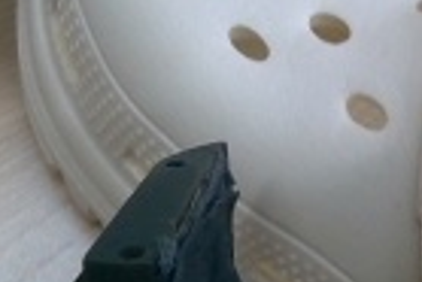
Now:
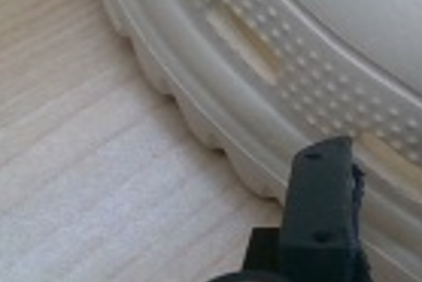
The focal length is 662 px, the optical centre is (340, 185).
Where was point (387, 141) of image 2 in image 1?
[276, 269]
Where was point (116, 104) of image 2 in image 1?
[52, 229]
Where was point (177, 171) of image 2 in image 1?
out of view
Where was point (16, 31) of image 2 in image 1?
out of view
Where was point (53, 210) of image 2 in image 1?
out of view
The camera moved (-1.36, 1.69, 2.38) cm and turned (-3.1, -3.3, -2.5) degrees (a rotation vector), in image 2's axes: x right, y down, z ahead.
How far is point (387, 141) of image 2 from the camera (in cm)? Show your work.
In image 1: (276, 269)
Lens distortion: small
With the camera's turn undone = (276, 269) rotated by (3.1, 3.3, 2.5) degrees = (312, 231)
Parallax in y = 231 - 141 = 90 px
Pixels from centre = 231 - 185 = 46 px
Depth = (focal length · move down - pixels from centre · move ahead) / parallax = (662 · 1.69 - 46 · 2.38) / 90 = (1118.78 - 109.48) / 90 = 1009.3 / 90 = 11.2 cm
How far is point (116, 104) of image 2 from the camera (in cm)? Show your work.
In image 1: (52, 229)
Lens distortion: small
With the camera's turn undone = (52, 229) rotated by (3.1, 3.3, 2.5) degrees = (96, 181)
Parallax in y = 181 - 104 = 77 px
Pixels from centre = 181 - 185 = -4 px
Depth = (focal length · move down - pixels from centre · move ahead) / parallax = (662 · 1.69 - (-4) · 2.38) / 77 = (1118.78 - (-9.52)) / 77 = 1128.3 / 77 = 14.7 cm
